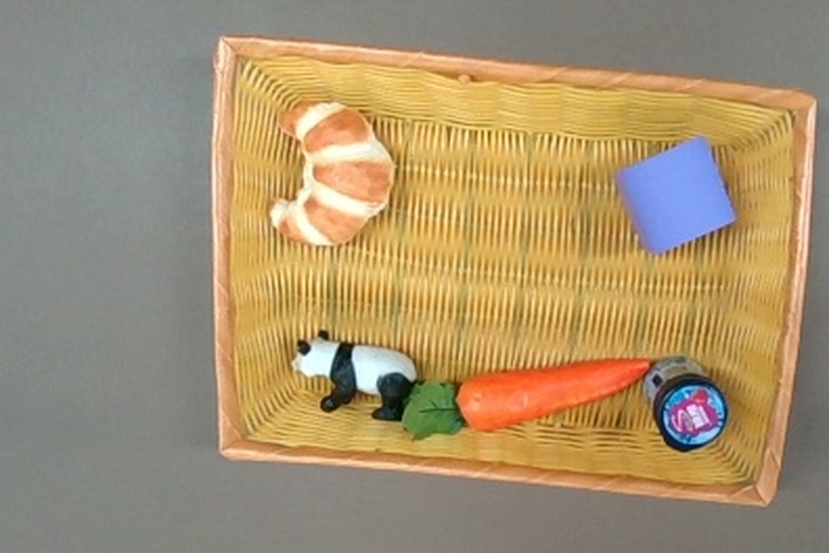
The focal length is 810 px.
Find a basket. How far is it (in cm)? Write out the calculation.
Location: (501, 260)
Opposite edges: (214, 244), (800, 297)
Size in pixels = sqrt((800 - 214)**2 + (297 - 244)**2) = 588 px
True size ~ 39.8 cm
Distance from the camera = focal length * true size / size in pixels = 810 * 39.8 / 588 = 54.8 cm
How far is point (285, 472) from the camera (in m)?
0.638
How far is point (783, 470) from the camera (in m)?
0.638
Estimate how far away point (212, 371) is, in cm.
62.5
